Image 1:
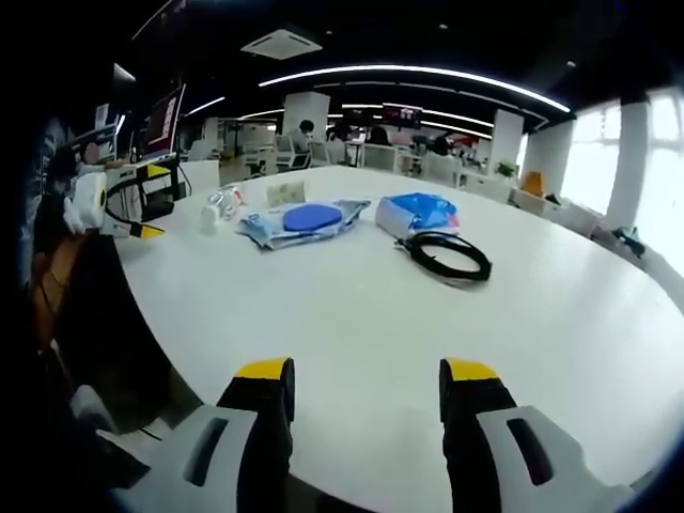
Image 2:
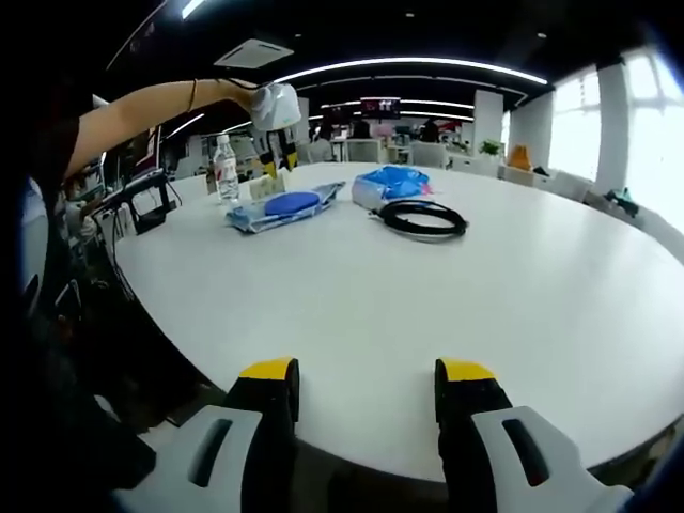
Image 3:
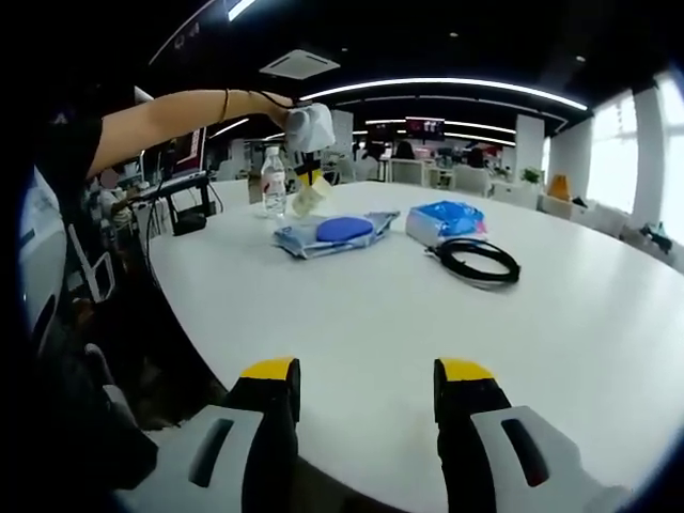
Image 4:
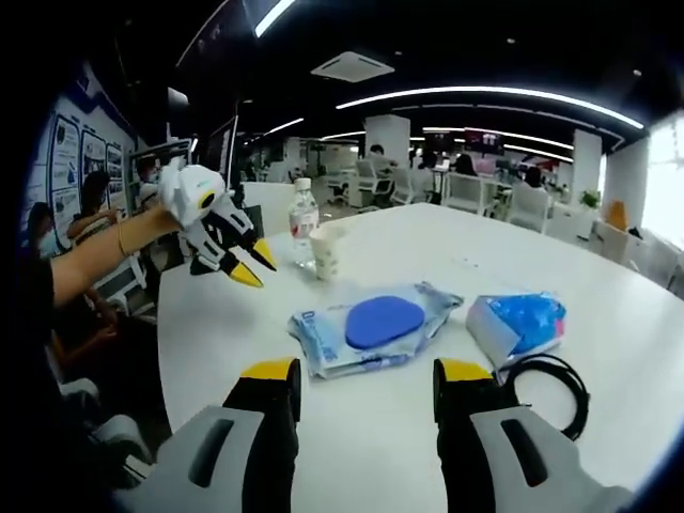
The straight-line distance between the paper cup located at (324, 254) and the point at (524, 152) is five thousand nine hundred one millimetres.
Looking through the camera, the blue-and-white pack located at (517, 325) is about two hundred twelve millimetres away.
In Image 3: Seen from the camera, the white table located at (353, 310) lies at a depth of two hundred twenty-three millimetres.
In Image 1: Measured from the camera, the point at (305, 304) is two hundred fourteen millimetres away.
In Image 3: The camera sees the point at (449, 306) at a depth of two hundred twenty-eight millimetres.
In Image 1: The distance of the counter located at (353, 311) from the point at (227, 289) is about one hundred forty millimetres.
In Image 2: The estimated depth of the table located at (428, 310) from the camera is one hundred seventy-four millimetres.
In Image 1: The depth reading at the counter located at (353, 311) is two hundred thirteen millimetres.
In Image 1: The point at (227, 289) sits two hundred fifteen millimetres from the camera.
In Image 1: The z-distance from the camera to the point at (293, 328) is one hundred eighty-five millimetres.
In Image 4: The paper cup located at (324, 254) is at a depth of three hundred eighty-four millimetres.
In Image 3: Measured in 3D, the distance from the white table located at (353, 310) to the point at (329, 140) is two hundred sixty-two millimetres.
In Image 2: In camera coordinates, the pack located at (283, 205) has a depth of three hundred seventy-seven millimetres.
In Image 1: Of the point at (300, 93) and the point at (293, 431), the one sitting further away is the point at (300, 93).
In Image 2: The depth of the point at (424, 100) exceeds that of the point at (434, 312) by four thousand six hundred thirty-seven millimetres.
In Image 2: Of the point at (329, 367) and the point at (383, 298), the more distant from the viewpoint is the point at (383, 298).
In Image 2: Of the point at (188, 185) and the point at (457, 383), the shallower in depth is the point at (457, 383).
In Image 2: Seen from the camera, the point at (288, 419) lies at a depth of sixty-five millimetres.
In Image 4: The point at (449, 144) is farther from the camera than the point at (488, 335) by three thousand one hundred millimetres.
